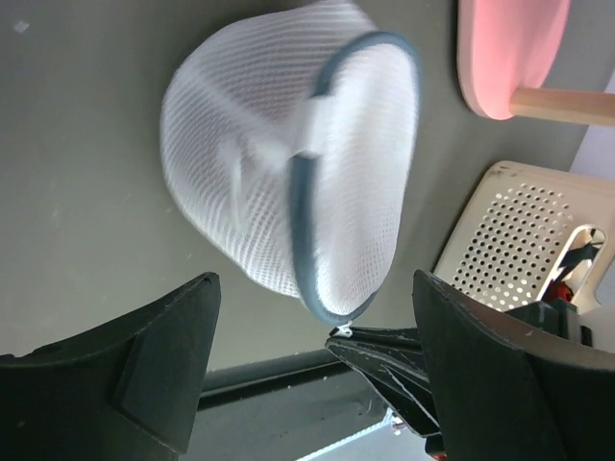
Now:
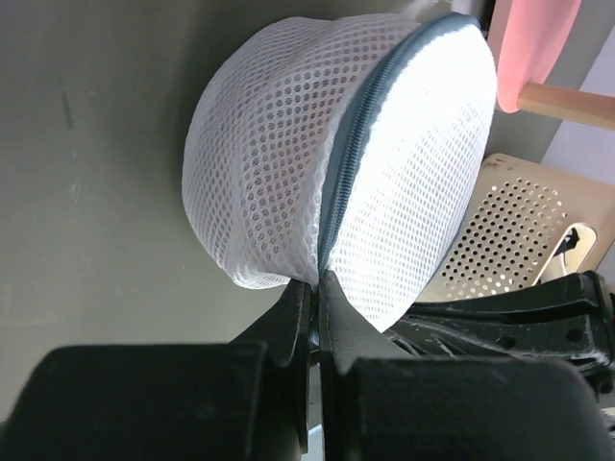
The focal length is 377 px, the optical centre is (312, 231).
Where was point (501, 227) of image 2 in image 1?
[506, 234]
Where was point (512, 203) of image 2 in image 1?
[517, 209]
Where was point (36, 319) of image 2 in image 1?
[34, 323]
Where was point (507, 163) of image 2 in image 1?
[511, 170]
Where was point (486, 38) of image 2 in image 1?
[459, 51]
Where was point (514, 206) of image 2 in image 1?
[519, 212]
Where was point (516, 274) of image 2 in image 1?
[524, 282]
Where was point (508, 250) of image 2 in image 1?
[515, 258]
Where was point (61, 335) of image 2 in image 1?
[57, 338]
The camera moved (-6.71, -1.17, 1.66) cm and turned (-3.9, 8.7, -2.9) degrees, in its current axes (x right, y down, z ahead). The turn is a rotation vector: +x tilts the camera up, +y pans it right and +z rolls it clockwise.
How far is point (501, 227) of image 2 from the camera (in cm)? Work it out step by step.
Same point in image 1: (506, 234)
Lens distortion: small
With the camera's turn undone = (506, 234) rotated by (3.9, -8.7, 2.9) degrees = (439, 217)
Parallax in x = 439 - 501 = -62 px
Pixels from centre = 439 - 312 = 127 px
Depth = (focal length · move right - pixels from centre · move ahead) / parallax = (377 · (-6.71) - 127 · 1.66) / (-62) = (-2529.67 - 210.82) / (-62) = -2740.49 / (-62) = 44.2 cm
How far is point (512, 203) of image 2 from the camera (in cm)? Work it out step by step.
Same point in image 1: (517, 209)
Lens distortion: small
With the camera's turn undone = (517, 209) rotated by (3.9, -8.7, 2.9) degrees = (450, 194)
Parallax in x = 450 - 512 = -62 px
Pixels from centre = 450 - 312 = 138 px
Depth = (focal length · move right - pixels from centre · move ahead) / parallax = (377 · (-6.71) - 138 · 1.66) / (-62) = (-2529.67 - 229.08) / (-62) = -2758.75 / (-62) = 44.5 cm
